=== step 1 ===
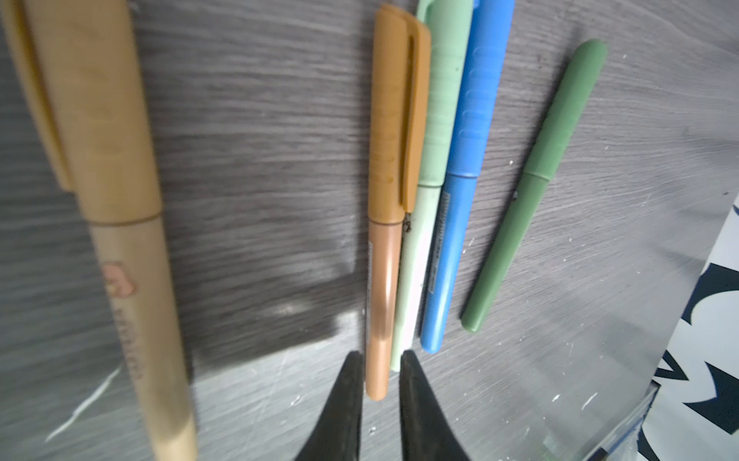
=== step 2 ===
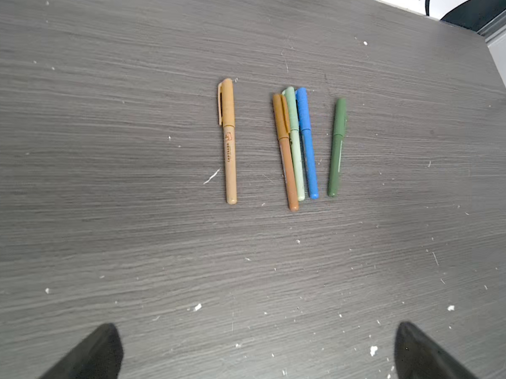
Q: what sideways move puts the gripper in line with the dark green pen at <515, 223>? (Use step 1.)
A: Right: 67 mm
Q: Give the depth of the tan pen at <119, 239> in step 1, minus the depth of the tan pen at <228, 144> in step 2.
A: -246 mm
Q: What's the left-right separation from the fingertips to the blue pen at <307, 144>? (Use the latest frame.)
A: Right: 70 mm
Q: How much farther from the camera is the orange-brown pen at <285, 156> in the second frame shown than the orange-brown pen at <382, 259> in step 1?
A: 236 mm
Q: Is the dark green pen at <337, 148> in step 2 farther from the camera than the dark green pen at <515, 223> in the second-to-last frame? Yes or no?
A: Yes
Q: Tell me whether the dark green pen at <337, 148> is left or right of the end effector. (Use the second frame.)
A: Right
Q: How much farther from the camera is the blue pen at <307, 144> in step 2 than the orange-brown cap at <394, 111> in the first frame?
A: 268 mm
